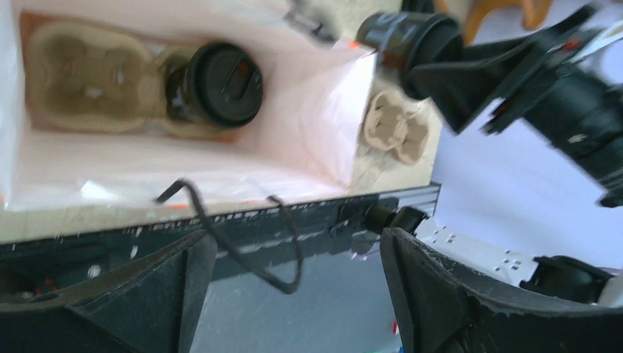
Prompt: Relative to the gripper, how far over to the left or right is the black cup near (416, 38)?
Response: Right: 103 mm

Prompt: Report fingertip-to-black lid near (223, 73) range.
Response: Roughly 244 mm

